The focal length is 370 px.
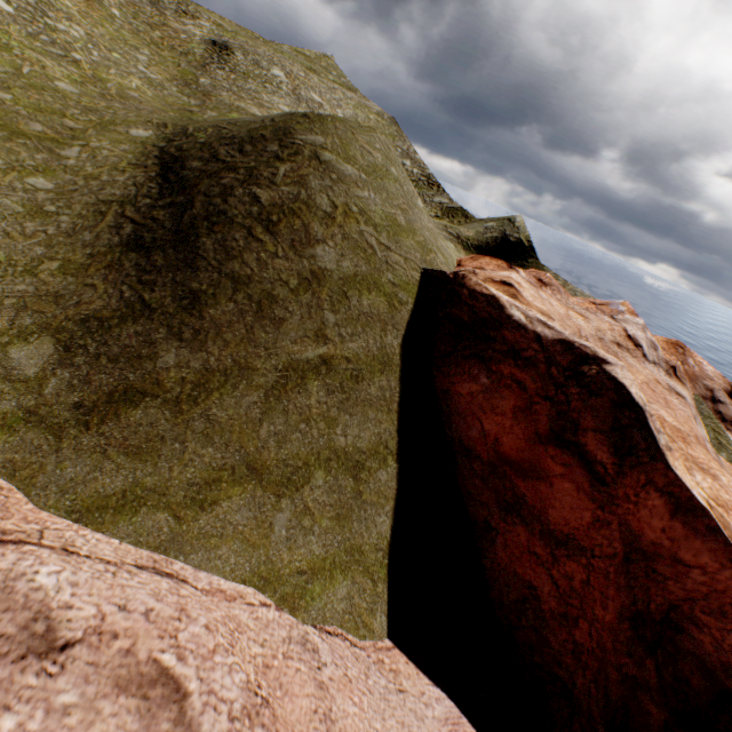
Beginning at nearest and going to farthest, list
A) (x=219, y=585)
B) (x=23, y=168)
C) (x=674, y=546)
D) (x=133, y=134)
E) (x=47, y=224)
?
1. (x=219, y=585)
2. (x=674, y=546)
3. (x=47, y=224)
4. (x=23, y=168)
5. (x=133, y=134)

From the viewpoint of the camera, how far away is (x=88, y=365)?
478 inches

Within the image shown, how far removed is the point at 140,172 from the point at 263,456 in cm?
1511

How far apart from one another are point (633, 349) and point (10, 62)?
39.7 meters

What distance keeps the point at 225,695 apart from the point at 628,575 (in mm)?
13075

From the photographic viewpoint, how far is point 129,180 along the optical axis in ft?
55.5

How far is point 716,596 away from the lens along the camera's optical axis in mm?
12047

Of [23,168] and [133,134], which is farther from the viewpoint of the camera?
[133,134]

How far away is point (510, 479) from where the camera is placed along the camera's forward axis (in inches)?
600

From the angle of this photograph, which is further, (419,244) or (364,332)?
(419,244)

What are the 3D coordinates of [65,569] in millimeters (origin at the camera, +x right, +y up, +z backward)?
(-6915, -4676, -8430)

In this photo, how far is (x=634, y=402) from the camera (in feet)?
43.9

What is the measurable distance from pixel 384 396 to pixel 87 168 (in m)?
17.5

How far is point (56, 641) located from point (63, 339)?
9.10 m

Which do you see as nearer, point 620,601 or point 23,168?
point 620,601

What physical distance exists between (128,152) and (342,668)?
2390 centimetres

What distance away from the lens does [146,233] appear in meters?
14.9

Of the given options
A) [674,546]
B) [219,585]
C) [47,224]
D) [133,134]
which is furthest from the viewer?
[133,134]

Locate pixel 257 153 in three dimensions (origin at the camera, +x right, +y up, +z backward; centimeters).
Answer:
(-522, 1025, -1769)

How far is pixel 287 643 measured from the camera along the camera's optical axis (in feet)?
33.8

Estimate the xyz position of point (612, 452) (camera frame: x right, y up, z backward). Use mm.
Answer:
(9012, -3158, -13383)

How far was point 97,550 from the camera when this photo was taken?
9516mm

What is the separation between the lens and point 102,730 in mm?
6918
